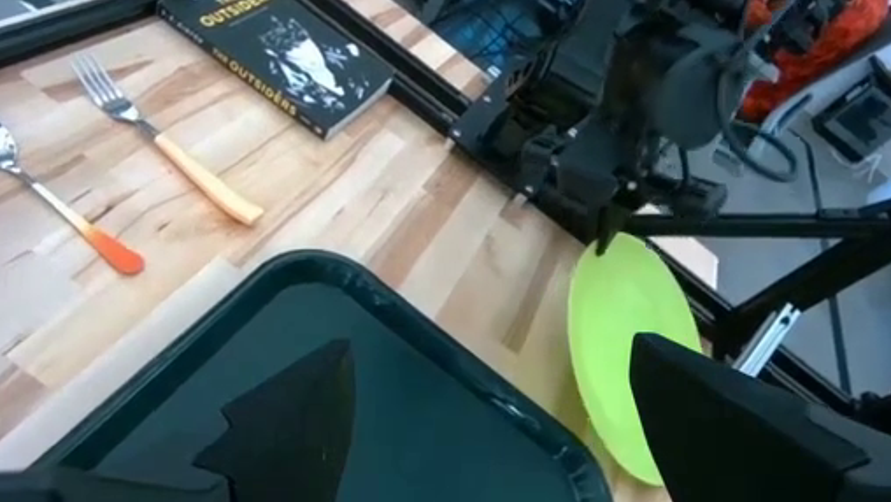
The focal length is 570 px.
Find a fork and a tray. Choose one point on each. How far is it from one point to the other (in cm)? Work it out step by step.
Fork: at (102, 88), depth ≈ 48.2 cm
Tray: at (476, 492), depth ≈ 43.7 cm
Difference in the image plane ≈ 45.4 cm
Depth difference = 48.2 − 43.7 = 4.5 cm
Total distance = √(difference in the image plane² + depth difference²) = √(45.4² + 4.5²) = 45.6 cm
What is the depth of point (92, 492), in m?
0.039
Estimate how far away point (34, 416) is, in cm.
32.9
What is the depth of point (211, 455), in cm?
6.2
